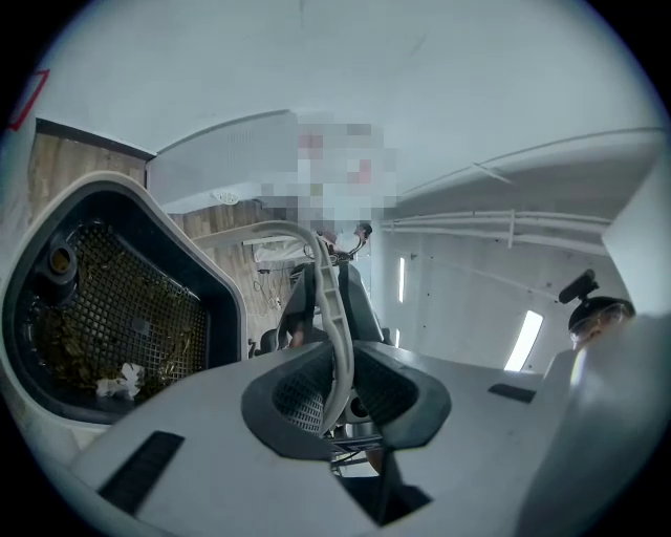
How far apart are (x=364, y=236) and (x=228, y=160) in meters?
1.657

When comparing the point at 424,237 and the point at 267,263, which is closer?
the point at 267,263

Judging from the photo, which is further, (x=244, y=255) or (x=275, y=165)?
(x=244, y=255)

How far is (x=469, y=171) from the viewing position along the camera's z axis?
3.313ft

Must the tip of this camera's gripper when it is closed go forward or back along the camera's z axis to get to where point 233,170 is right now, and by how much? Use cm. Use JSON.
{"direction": "forward", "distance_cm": 38.5}

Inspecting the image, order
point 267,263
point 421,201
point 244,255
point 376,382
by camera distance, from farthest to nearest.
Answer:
point 421,201, point 267,263, point 244,255, point 376,382

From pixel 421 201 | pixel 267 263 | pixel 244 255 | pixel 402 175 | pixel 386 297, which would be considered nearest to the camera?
pixel 402 175

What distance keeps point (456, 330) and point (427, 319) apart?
76.5cm

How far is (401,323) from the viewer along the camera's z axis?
4.219 meters

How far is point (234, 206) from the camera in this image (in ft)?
4.536

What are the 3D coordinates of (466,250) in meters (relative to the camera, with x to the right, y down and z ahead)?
(2.330, -0.329, 2.420)

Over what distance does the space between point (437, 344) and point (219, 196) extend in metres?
4.400

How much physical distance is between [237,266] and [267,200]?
1.189m

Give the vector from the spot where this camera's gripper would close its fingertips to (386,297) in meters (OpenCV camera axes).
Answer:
(1.424, 0.818, 4.442)

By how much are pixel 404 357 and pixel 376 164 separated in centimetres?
87.8

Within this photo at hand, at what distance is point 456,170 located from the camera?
1.044m

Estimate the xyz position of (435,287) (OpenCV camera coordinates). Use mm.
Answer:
(2133, 434, 3136)

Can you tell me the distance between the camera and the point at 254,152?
0.486 metres

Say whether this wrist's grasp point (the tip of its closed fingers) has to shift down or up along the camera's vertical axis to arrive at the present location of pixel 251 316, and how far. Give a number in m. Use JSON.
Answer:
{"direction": "down", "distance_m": 0.502}

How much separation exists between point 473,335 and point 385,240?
319.2 centimetres

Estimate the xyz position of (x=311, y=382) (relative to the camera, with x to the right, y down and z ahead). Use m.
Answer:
(-0.016, 0.068, 0.081)

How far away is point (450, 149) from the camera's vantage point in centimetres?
73.5

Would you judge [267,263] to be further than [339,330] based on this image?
Yes

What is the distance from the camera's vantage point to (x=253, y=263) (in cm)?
180.1

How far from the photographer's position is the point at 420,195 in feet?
7.259

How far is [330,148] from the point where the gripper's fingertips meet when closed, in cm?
74.7

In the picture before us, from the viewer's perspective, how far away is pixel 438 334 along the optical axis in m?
3.122
